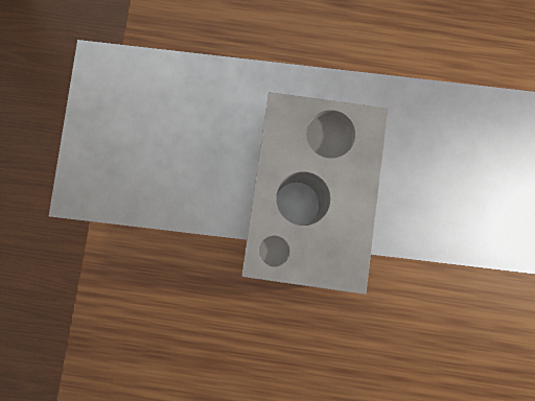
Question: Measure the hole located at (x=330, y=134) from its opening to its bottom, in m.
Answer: about 0.016 metres

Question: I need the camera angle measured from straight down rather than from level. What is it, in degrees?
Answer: about 5 degrees

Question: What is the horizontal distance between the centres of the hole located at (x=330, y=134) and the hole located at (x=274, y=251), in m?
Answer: about 0.119 metres

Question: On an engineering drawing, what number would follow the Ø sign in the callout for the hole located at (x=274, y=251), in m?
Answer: about 0.028 metres

